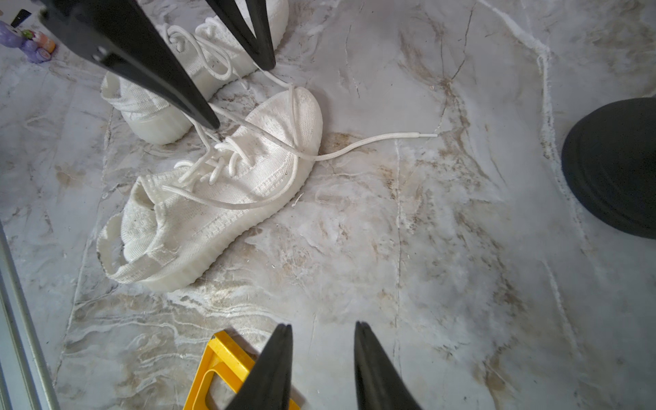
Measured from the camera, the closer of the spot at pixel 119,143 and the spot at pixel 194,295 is the spot at pixel 194,295.
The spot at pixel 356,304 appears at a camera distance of 20.6 centimeters.
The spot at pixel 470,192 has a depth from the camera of 21.3 centimeters.
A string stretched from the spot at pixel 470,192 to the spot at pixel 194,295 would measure 28.5 centimeters.
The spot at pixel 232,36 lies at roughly 26.6 centimeters from the camera.
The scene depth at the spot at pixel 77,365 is 23.8 centimeters.
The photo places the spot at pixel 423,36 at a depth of 26.4 centimeters.
